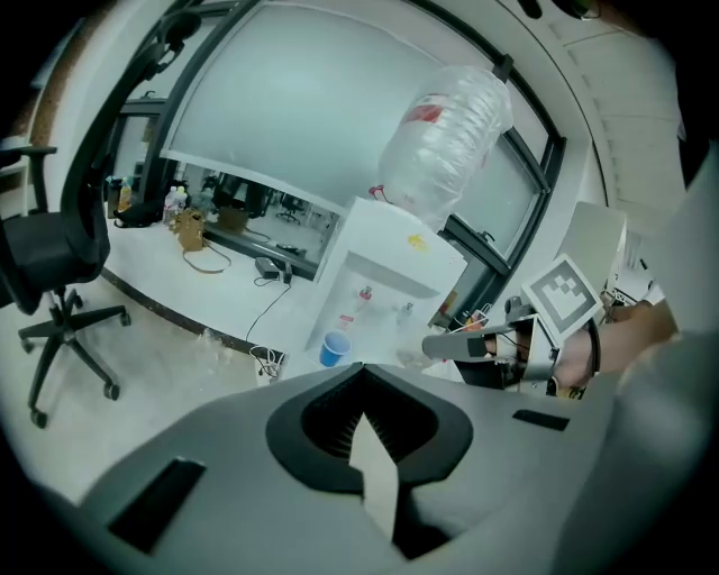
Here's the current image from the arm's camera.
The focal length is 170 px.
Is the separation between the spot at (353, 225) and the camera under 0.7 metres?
yes
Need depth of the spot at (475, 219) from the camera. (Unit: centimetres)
98.6 centimetres
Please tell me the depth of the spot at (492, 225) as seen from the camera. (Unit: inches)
40.3 inches
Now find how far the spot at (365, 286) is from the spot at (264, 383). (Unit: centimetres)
68.9 centimetres
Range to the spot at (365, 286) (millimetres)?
393 millimetres
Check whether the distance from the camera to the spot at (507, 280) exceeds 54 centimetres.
yes
